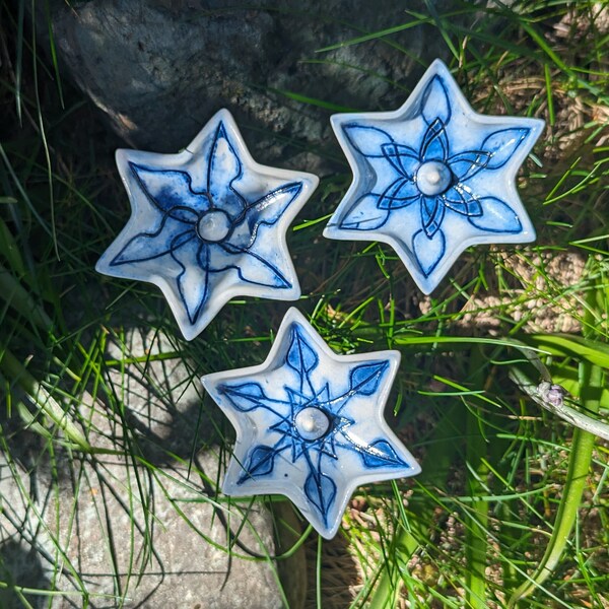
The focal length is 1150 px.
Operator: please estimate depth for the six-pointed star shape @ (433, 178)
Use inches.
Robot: 17.6 inches
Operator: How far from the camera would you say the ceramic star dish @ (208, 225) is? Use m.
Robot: 0.456 metres
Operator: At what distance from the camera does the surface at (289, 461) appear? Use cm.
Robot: 45.5 centimetres
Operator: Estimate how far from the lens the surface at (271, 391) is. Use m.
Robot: 0.455 metres
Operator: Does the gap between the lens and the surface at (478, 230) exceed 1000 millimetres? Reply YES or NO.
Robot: NO
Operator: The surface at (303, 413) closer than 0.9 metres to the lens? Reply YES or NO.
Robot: YES
